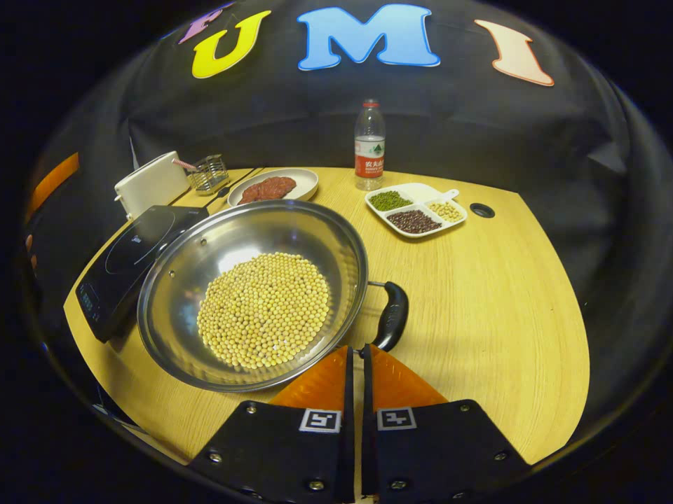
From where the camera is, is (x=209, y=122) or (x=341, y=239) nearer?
(x=341, y=239)

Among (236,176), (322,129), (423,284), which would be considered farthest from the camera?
(236,176)

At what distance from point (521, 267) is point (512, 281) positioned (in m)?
0.043

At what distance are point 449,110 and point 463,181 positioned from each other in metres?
0.213

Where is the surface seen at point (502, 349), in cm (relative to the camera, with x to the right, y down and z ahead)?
(17.8, 12.0, 17.2)

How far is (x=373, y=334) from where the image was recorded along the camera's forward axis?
219 mm

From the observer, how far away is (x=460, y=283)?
253 mm

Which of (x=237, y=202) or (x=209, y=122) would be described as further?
(x=209, y=122)

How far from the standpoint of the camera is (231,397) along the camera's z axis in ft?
0.540

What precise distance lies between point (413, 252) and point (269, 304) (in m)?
0.209

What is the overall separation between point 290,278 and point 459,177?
1.607 ft

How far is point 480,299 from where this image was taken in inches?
9.07

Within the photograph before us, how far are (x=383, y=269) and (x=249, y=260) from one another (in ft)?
0.603

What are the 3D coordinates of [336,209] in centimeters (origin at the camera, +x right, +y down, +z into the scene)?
(-0.1, -9.2, 42.3)

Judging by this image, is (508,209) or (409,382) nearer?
(409,382)

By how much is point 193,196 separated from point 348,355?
0.680 meters

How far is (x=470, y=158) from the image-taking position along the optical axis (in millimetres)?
429

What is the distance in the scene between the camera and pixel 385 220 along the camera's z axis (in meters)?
0.348

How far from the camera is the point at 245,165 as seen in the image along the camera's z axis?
2.158ft

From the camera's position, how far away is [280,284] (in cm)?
26.3

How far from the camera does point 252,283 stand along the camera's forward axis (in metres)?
0.266

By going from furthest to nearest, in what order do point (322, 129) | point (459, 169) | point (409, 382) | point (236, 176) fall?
point (236, 176) > point (322, 129) > point (459, 169) > point (409, 382)

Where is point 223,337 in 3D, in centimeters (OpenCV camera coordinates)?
(-12.5, 10.3, 20.7)
